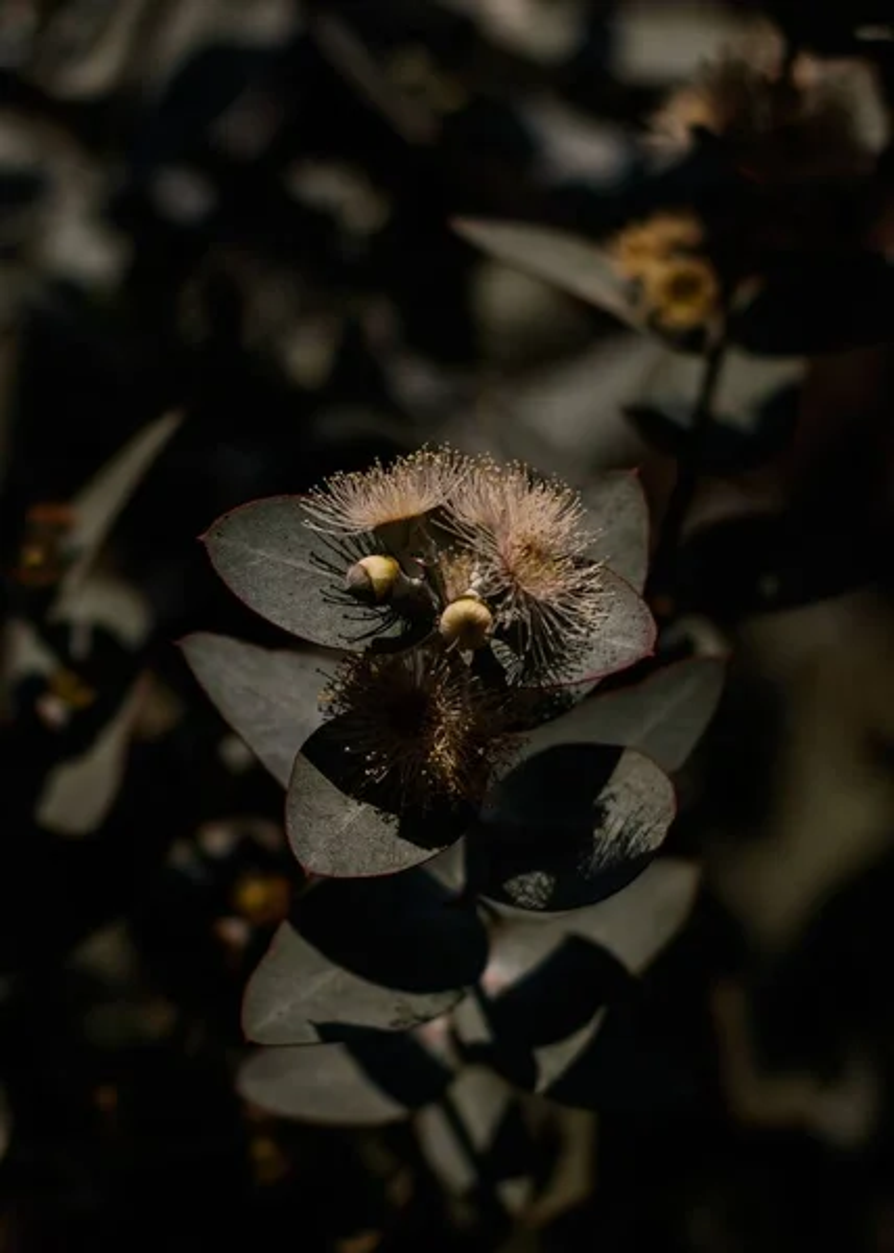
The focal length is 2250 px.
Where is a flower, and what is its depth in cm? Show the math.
Pixel: (780, 111)
Edge pixels: (665, 103), (886, 122)
Size in pixels = √((886 − 665)² + (122 − 103)²) = 222 px
Physical size ≈ 4.0 cm
Depth = focal length × physical size ÷ size in pixels = 2250 × 4.0 ÷ 222 = 40.5 cm
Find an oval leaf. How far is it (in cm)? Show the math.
Pixel: (324, 997)
Edge pixels: (247, 990), (450, 1007)
Size in pixels = √((450 − 247)² + (1007 − 990)²) = 204 px
Physical size ≈ 2.9 cm
Depth = focal length × physical size ÷ size in pixels = 2250 × 2.9 ÷ 204 = 32.0 cm
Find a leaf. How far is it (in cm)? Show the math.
Pixel: (364, 961)
Edge pixels: (243, 1007), (479, 919)
Size in pixels = √((479 − 243)² + (1007 − 919)²) = 252 px
Physical size ≈ 3.6 cm
Depth = focal length × physical size ÷ size in pixels = 2250 × 3.6 ÷ 252 = 32.1 cm
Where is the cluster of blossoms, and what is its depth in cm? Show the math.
Pixel: (450, 612)
Edge pixels: (416, 805), (483, 458)
Size in pixels = √((483 − 416)² + (805 − 458)²) = 353 px
Physical size ≈ 4.8 cm
Depth = focal length × physical size ÷ size in pixels = 2250 × 4.8 ÷ 353 = 30.6 cm
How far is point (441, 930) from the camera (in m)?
0.33
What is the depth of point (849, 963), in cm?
53.8
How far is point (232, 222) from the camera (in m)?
0.50
